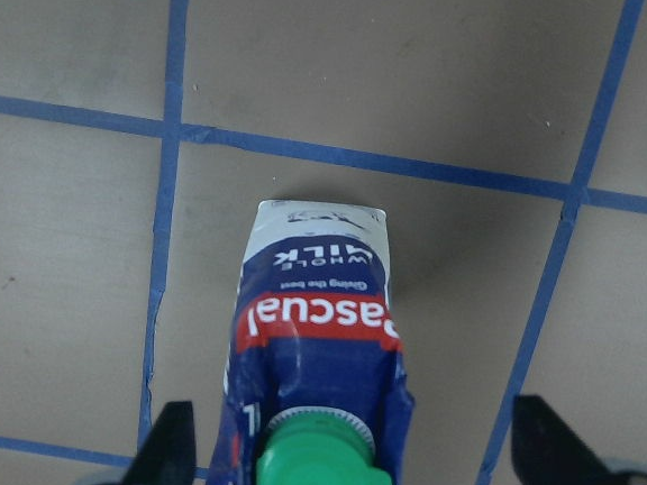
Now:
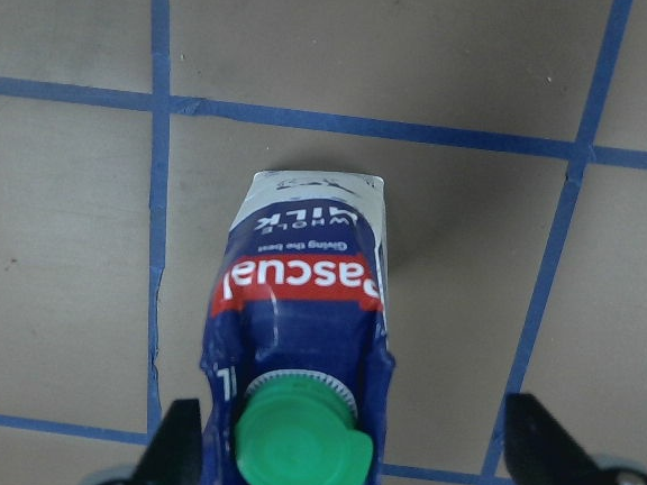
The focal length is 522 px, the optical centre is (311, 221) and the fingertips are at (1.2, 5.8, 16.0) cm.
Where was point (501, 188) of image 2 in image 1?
[499, 225]
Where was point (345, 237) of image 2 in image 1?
[364, 276]
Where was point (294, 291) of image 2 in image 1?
[318, 329]
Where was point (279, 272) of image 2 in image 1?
[302, 310]
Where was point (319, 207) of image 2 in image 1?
[336, 244]
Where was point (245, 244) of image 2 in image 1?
[264, 278]
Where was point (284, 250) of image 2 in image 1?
[307, 288]
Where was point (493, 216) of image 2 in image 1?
[490, 251]
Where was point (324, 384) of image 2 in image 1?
[345, 421]
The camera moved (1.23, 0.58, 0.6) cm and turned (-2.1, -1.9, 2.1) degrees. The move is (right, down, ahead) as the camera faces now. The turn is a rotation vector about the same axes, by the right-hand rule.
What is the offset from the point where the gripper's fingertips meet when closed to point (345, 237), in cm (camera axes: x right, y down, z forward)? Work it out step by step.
In image 1: (364, 276)
Lens distortion: small
Corrected for the turn = (364, 276) rotated by (2.1, 1.9, -2.1) degrees = (383, 255)
Shift in x = 383 − 345 = 38 px
Pixels from centre = 383 − 311 = 72 px
Depth = (focal length × move right − pixels from centre × move ahead) / shift = (522 × 1.23 − 72 × 0.6) / 38 = (642.06 − 43.2) / 38 = 598.86 / 38 = 15.8 cm
Right of the camera = (x − centre x) × depth / focal length = (345 − 311) × 15.8 / 522 = 1.0 cm
Down from the camera = (y − centre y) × depth / focal length = (237 − 221) × 15.8 / 522 = 0.5 cm
From the fingertips = (right, down, depth) − fingertips = (1.0, 0.5, 15.8) − (1.2, 5.8, 16.0) = (-0.2, -5.3, -0.2) cm
Between the fingers? no
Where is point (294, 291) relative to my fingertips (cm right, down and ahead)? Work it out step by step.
In image 1: (318, 329)
Lens distortion: small
Corrected for the turn = (318, 329) rotated by (2.1, 1.9, -2.1) degrees = (339, 309)
Shift in x = 339 − 294 = 45 px
Pixels from centre = 339 − 311 = 28 px
Depth = (focal length × move right − pixels from centre × move ahead) / shift = (522 × 1.23 − 28 × 0.6) / 45 = (642.06 − 16.8) / 45 = 625.26 / 45 = 13.9 cm
Right of the camera = (x − centre x) × depth / focal length = (294 − 311) × 13.9 / 522 = -0.5 cm
Down from the camera = (y − centre y) × depth / focal length = (291 − 221) × 13.9 / 522 = 1.9 cm
From the fingertips = (right, down, depth) − fingertips = (-0.5, 1.9, 13.9) − (1.2, 5.8, 16.0) = (-1.7, -3.9, -2.1) cm
Between the fingers? no
